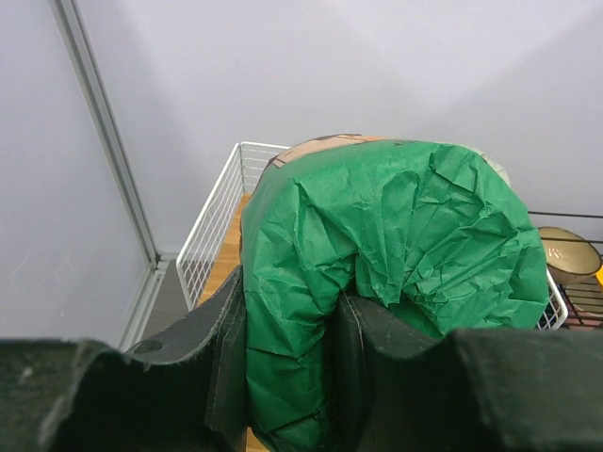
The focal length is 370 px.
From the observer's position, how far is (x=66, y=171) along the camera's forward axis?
618mm

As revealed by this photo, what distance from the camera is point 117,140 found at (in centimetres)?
74.1

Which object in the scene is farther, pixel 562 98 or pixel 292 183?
pixel 562 98

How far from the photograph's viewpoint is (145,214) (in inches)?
34.98

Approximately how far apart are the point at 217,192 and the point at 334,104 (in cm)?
41.0

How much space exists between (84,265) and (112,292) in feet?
0.412

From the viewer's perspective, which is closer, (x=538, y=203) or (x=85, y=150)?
(x=85, y=150)

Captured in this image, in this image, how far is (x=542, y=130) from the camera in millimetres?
724

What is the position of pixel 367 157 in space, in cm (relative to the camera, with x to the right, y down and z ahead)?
(1.8, -1.9, 10.0)

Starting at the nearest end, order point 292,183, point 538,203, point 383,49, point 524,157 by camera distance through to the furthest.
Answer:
point 292,183, point 383,49, point 524,157, point 538,203

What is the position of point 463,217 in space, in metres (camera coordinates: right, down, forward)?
(0.045, -0.003, 0.104)

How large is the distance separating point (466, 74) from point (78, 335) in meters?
0.842

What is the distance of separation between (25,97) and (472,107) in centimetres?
73.9

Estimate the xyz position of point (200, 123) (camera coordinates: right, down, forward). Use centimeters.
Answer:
(-20.2, -20.6, 72.8)

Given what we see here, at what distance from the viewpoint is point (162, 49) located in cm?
63.4

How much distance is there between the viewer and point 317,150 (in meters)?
0.119

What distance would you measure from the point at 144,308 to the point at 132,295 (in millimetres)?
54

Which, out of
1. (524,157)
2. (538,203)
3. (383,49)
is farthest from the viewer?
(538,203)

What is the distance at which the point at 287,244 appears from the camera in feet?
0.317

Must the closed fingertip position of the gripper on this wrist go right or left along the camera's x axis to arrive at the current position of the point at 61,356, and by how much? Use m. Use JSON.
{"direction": "left", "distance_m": 0.018}

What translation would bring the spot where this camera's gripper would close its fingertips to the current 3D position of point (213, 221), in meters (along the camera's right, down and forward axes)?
(-0.086, -0.025, 0.222)

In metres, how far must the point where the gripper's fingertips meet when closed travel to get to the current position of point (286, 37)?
0.581

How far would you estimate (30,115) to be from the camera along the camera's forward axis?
1.744ft

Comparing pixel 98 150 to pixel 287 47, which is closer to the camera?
pixel 287 47

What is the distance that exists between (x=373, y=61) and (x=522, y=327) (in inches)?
24.32

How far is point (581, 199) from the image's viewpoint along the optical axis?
0.836m

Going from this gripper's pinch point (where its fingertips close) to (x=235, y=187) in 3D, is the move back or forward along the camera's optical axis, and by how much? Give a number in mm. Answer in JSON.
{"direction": "forward", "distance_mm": 285}
